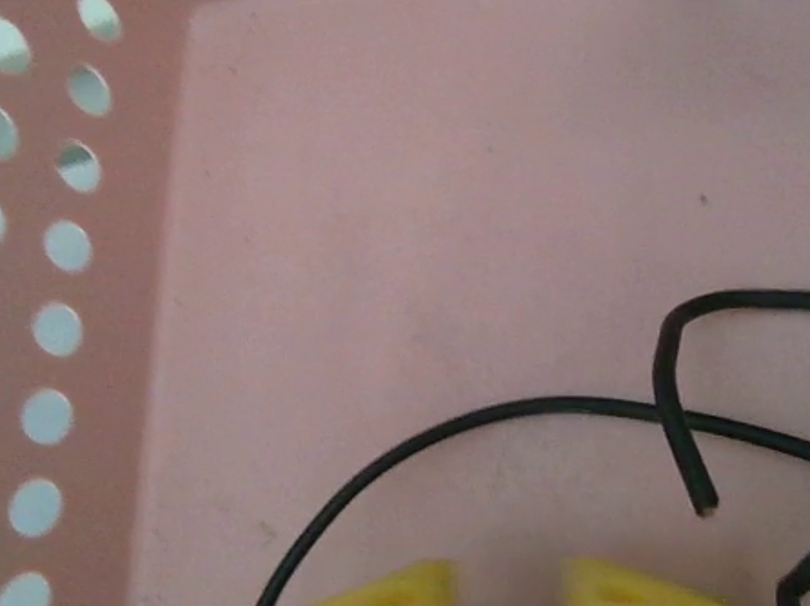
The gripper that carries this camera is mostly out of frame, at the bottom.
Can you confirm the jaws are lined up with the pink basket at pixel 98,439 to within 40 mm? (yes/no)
No
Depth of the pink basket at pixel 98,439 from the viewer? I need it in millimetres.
Roughly 130 mm
